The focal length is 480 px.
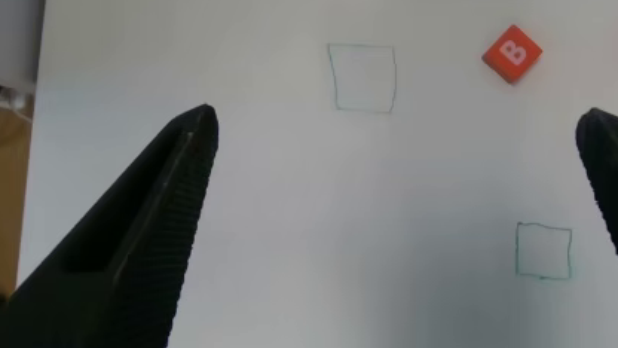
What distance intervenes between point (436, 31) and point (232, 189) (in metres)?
0.190

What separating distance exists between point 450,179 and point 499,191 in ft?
0.121

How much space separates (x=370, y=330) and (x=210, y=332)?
4.49 inches

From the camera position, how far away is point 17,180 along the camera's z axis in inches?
45.21

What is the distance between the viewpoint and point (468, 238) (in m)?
0.341

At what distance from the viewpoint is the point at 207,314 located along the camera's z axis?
0.358 meters

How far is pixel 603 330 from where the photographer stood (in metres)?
0.331

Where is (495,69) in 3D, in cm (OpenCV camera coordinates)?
(13.6, -7.7, 33.5)

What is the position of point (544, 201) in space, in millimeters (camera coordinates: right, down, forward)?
(171, 20, 336)

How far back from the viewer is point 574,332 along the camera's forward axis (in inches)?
13.10

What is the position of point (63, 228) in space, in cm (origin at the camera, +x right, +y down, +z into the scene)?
(-17.6, 3.8, 36.8)

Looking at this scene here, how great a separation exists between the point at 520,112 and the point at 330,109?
140 millimetres

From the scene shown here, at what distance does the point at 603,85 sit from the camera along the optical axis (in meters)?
0.332

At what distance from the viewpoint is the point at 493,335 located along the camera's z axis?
0.338 m

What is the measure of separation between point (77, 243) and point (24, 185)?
1219 mm

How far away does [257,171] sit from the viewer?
35.6 centimetres

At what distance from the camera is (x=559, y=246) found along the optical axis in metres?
0.334

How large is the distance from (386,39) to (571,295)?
22.9 cm
